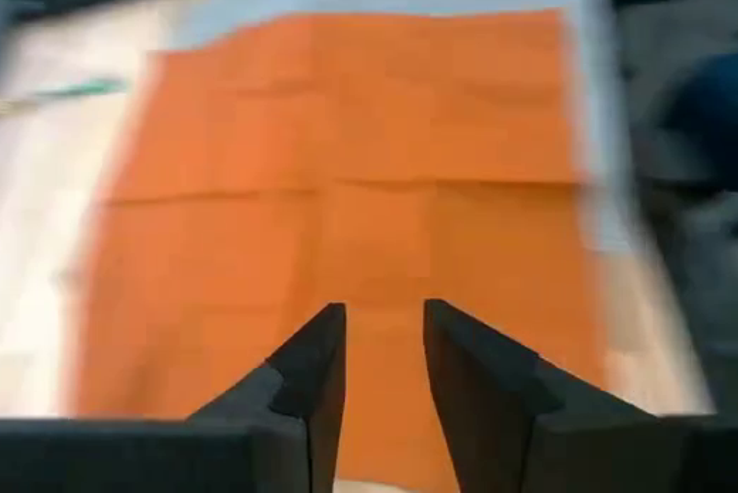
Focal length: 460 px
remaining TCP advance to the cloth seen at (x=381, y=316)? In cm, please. 21.8 cm
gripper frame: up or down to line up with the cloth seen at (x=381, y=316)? down
